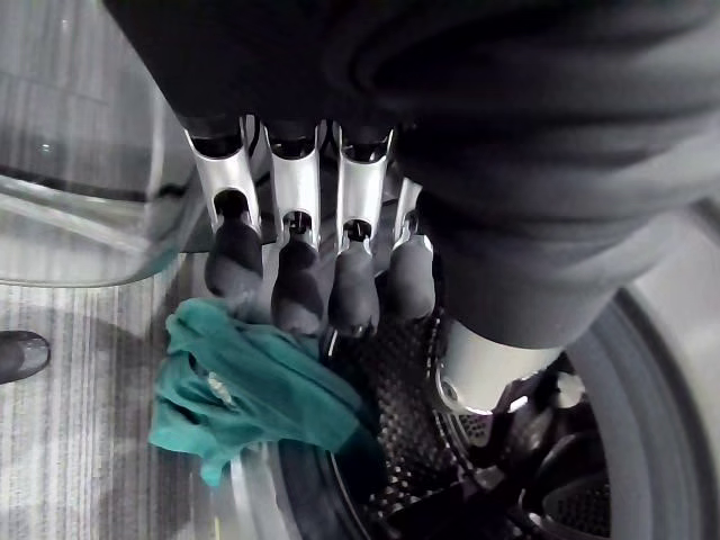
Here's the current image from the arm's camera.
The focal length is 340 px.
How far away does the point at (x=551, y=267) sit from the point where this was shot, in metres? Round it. 0.07 metres
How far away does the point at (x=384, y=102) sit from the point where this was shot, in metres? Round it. 0.07 metres
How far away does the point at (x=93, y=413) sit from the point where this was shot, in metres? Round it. 0.49 metres
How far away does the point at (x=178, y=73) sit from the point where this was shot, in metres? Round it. 0.07 metres
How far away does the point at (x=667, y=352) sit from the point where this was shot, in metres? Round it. 0.14 metres
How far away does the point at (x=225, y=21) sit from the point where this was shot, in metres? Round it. 0.06 metres
